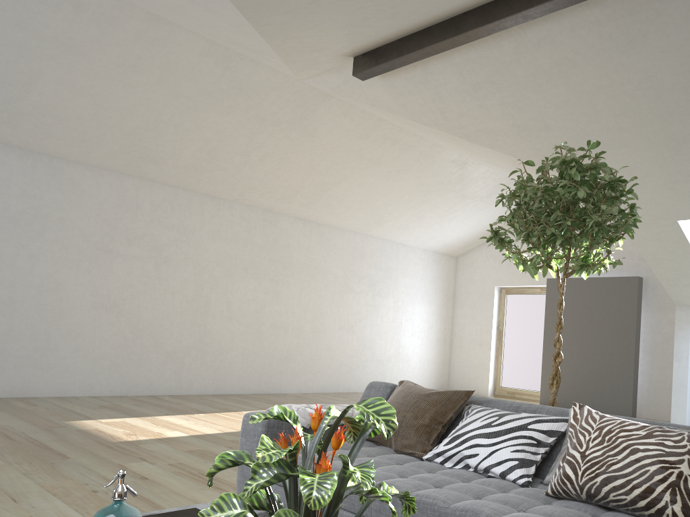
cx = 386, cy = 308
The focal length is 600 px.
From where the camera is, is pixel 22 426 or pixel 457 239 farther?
pixel 457 239

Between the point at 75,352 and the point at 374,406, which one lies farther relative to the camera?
the point at 75,352

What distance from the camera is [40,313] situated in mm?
6828

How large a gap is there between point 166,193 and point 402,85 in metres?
3.64

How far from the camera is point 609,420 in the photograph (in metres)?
2.14

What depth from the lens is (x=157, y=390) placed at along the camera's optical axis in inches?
308

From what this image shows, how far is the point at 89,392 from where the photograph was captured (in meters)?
7.23

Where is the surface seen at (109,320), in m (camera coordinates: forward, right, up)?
(7.38, -3.42, -0.16)

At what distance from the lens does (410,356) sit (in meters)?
11.4

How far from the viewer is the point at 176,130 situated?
6890 mm

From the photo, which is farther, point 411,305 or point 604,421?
point 411,305

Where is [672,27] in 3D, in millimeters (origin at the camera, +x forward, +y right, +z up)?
(4473, 2142, 2102)

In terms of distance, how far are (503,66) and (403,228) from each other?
17.5ft

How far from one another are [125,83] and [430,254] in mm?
6843

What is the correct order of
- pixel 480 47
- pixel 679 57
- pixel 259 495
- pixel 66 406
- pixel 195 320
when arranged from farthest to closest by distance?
pixel 195 320, pixel 66 406, pixel 480 47, pixel 679 57, pixel 259 495

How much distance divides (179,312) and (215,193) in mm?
1721

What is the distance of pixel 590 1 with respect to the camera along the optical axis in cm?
450

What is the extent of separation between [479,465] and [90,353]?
6215mm

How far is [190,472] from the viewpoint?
380 cm

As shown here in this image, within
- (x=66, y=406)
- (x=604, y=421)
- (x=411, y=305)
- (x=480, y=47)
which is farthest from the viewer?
(x=411, y=305)

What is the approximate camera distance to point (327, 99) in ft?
22.7

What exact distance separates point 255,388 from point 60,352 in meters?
2.76

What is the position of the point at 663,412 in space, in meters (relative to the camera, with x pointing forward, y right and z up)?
(9.34, 4.33, -1.63)
